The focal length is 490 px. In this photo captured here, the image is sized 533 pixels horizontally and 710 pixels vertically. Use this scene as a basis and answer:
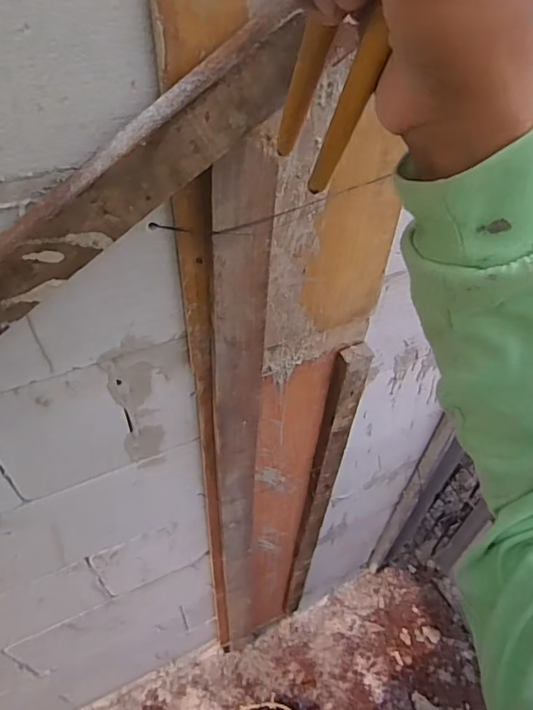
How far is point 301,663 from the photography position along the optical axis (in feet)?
4.502

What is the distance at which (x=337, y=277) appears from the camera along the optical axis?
54.6 cm

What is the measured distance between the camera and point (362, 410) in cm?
84.6

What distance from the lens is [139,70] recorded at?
33.1cm

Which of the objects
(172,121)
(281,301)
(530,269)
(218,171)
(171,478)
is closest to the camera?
(530,269)

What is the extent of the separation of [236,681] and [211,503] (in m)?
0.842

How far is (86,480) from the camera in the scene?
0.614m

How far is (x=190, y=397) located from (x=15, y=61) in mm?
386

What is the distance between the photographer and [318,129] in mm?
409

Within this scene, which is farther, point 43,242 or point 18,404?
point 18,404

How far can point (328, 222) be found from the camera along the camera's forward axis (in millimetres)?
483

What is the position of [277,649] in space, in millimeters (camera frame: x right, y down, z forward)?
(31, 837, 1393)

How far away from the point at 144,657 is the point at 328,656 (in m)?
0.529

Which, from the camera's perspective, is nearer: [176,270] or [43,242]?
[43,242]

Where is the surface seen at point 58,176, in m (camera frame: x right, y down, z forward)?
(-0.150, -0.129, 0.354)

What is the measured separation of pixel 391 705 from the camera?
1298 mm

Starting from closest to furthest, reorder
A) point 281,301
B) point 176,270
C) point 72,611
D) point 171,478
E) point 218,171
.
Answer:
point 218,171 < point 176,270 < point 281,301 < point 171,478 < point 72,611

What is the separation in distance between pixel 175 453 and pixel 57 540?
0.206 metres

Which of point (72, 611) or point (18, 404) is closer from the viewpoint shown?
point (18, 404)

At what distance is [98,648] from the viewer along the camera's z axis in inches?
39.85

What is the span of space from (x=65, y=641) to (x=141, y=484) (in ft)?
1.552

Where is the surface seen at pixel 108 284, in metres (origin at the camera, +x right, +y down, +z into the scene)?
(-0.139, -0.062, 0.433)

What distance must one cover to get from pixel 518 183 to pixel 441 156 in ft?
0.102
